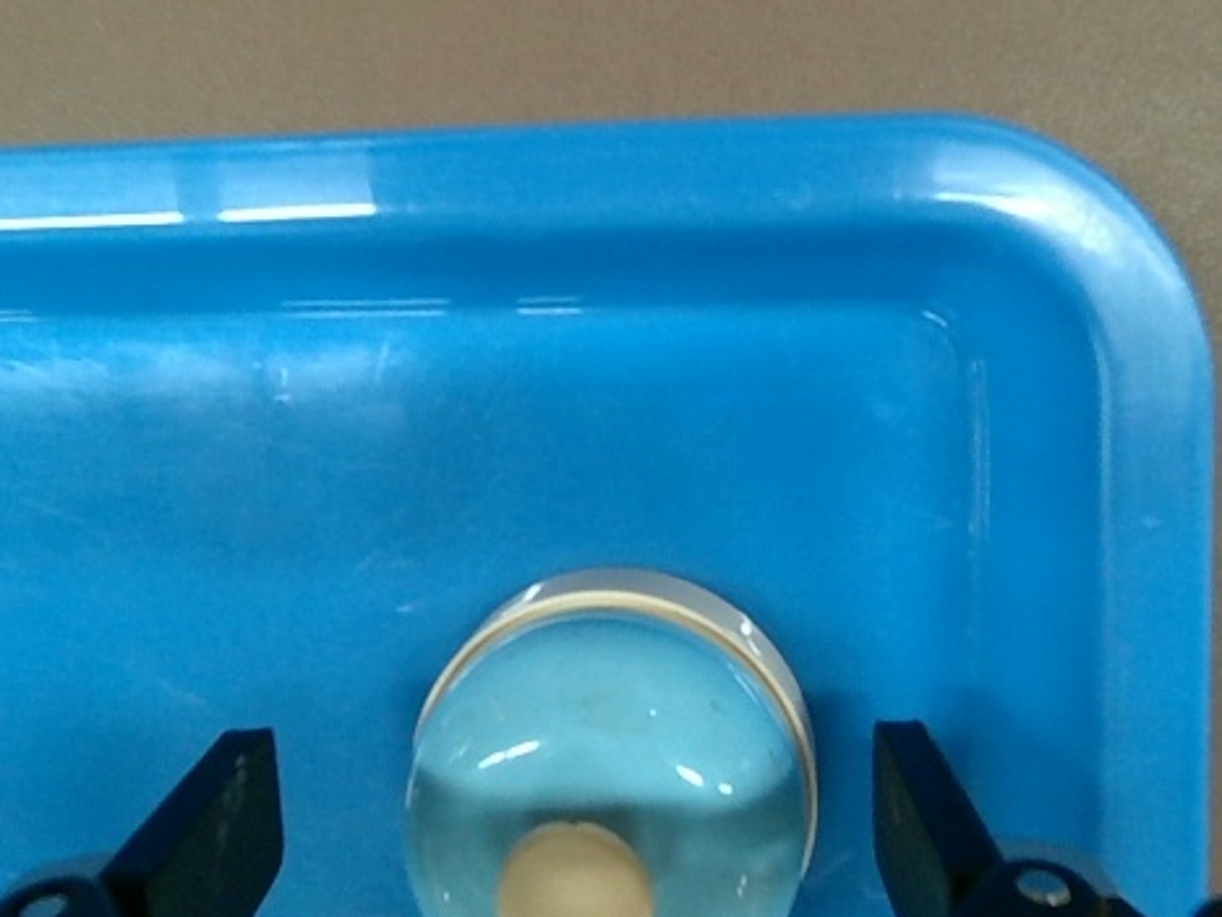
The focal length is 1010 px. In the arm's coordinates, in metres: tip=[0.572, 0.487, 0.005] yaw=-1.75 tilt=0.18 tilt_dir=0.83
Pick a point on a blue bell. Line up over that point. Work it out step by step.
Blue bell: pixel (604, 785)
Spot straight below the gripper: (576, 743)
Offset right in the image ≈ 0.011 m
Offset up in the image ≈ 0.007 m (as if seen from straight overhead; perspective puts the point's pixel below the landing spot)
Image right, in the arm's axes = (cos(yaw), sin(yaw)) = (cos(-1.75), sin(-1.75)) = (-0.178, -0.984)
Image up, in the arm's axes = (-sin(yaw), cos(yaw)) = (0.984, -0.178)
Move = offset right × image right + offset up × image up = 0.011 × (-0.178, -0.984) + 0.007 × (0.984, -0.178) = (0.005, -0.012) m
Target = tip + move = (0.572, 0.487) + (0.005, -0.012) = (0.577, 0.475) m
Distance to move = √(0.005² + (-0.012)²) = 0.013 m
Lined up before moving (within 0.02 m)? 0.013 < 0.02, so yes
